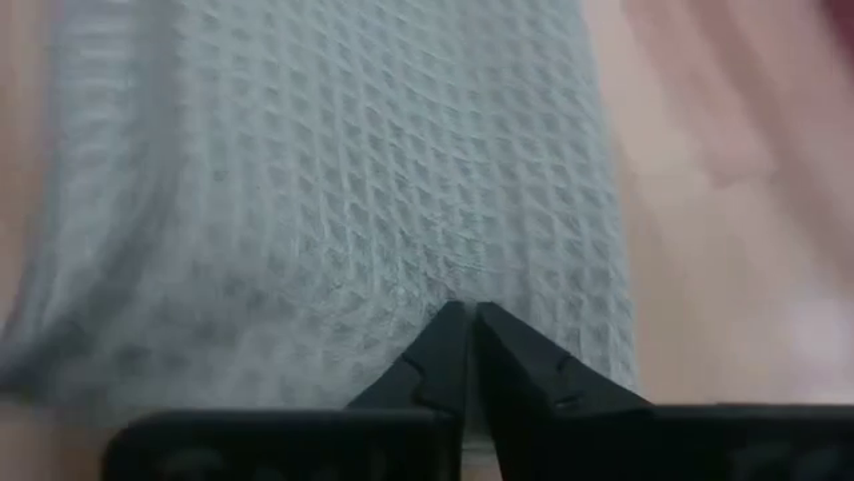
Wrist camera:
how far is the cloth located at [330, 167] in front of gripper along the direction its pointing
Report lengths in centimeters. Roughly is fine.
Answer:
1 centimeter
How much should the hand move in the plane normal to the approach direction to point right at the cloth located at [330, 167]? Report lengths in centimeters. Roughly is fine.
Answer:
left 3 centimeters, up 4 centimeters
